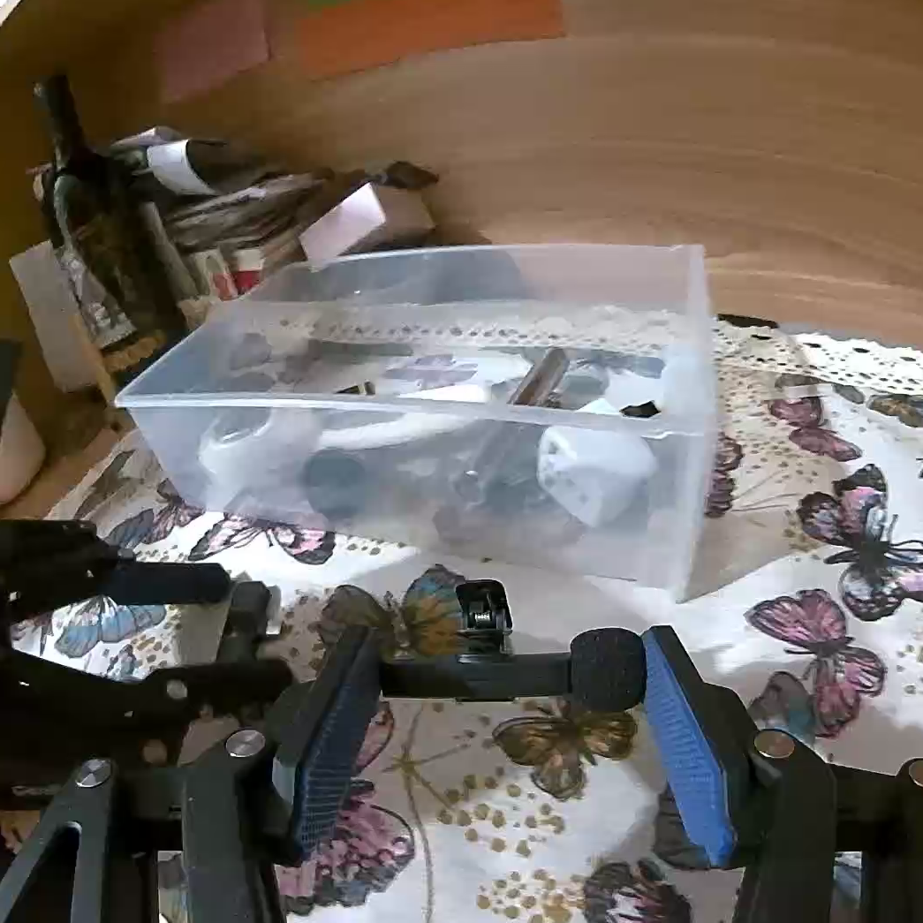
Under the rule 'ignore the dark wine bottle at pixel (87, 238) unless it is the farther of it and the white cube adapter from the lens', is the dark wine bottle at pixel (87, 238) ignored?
no
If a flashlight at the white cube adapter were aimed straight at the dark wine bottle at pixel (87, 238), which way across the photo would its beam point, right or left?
left
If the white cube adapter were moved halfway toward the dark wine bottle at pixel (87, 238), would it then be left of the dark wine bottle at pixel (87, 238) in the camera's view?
no
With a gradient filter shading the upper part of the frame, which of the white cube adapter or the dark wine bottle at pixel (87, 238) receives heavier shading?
the dark wine bottle
